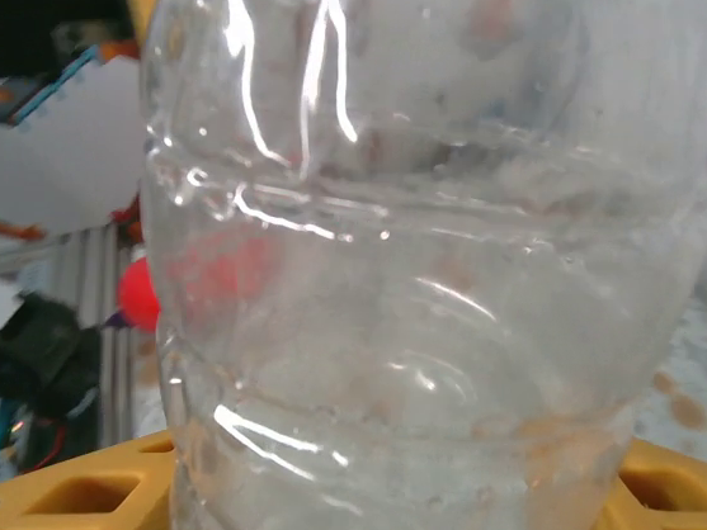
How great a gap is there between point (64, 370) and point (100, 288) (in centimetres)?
19.7

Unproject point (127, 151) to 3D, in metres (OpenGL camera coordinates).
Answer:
(-0.324, 0.163, -0.724)

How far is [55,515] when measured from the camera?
0.207ft

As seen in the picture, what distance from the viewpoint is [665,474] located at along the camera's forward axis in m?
0.070

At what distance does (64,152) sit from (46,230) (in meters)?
0.145

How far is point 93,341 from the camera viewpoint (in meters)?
0.600

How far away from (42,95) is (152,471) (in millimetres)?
714

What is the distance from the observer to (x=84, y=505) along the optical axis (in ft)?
0.242

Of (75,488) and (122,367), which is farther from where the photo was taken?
(122,367)

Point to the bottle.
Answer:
(433,275)

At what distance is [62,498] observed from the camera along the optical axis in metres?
0.070

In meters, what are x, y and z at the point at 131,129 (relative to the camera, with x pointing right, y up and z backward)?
(-0.310, 0.189, -0.704)

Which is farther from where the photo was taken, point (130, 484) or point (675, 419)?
point (675, 419)

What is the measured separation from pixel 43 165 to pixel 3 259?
168 mm

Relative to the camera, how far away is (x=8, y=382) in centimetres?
47.4

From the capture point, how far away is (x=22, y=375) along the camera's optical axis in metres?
0.474

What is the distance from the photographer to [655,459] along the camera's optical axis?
0.235 ft

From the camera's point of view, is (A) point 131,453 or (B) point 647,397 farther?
(B) point 647,397
